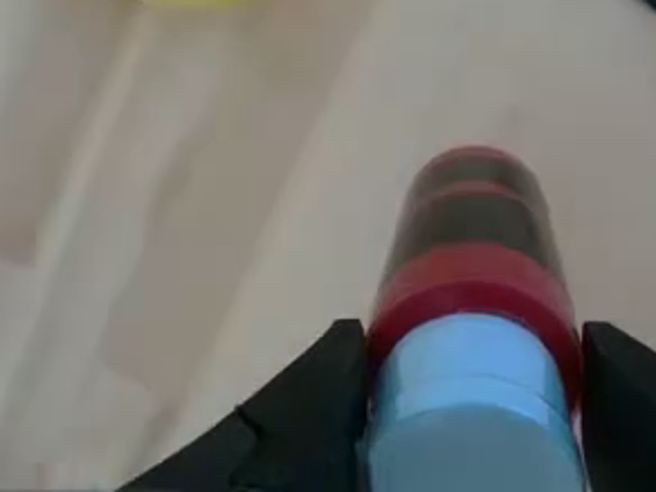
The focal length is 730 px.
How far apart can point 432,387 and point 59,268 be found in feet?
0.976

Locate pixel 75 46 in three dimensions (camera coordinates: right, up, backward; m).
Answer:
(-0.111, 0.089, -0.333)

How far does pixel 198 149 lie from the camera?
330 millimetres

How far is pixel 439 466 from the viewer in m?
0.083

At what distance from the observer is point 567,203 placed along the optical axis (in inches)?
11.93

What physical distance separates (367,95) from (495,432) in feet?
0.811

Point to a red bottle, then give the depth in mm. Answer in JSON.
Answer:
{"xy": [463, 254], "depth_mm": 108}

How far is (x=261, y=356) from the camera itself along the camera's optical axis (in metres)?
0.338

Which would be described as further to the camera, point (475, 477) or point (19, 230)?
point (19, 230)

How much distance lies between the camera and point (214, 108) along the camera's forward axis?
0.325 m

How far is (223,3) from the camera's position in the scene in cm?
31.1

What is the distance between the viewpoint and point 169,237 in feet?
1.109

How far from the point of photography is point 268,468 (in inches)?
2.54

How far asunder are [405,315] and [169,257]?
25.1cm

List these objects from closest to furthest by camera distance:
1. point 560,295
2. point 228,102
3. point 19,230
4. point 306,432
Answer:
point 306,432 → point 560,295 → point 228,102 → point 19,230

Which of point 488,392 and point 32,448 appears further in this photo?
point 32,448

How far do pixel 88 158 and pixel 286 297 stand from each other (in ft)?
0.359

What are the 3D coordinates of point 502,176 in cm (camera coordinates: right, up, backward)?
(3.5, 1.4, -14.4)
